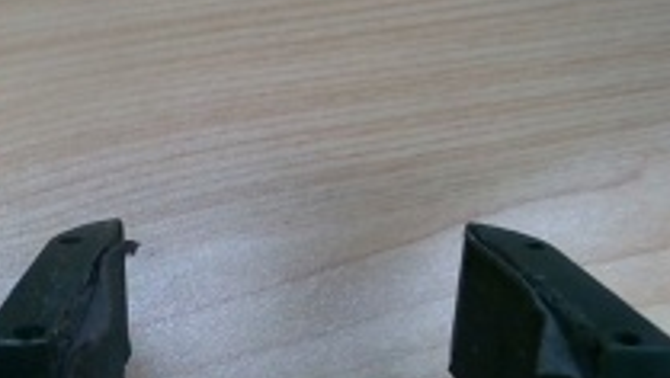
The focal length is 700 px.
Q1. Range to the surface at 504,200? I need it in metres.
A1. 0.142 metres

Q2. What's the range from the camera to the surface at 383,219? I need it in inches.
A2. 5.2 inches

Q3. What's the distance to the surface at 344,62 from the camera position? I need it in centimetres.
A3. 15.3 centimetres

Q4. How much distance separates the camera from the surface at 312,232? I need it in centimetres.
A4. 12.8 centimetres

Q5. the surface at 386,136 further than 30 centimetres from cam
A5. no

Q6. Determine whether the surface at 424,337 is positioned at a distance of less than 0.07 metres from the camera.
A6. no

